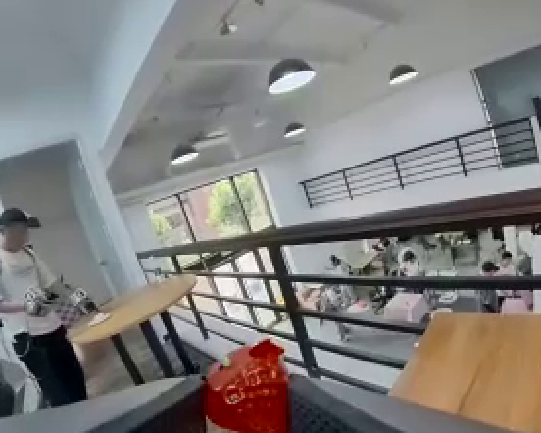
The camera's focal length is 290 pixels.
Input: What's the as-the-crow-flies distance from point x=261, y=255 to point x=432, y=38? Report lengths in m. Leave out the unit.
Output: 4.96
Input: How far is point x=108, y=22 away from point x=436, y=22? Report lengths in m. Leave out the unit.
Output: 4.22
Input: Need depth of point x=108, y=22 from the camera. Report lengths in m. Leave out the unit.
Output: 1.51
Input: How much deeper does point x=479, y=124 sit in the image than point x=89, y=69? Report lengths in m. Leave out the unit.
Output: 1.83
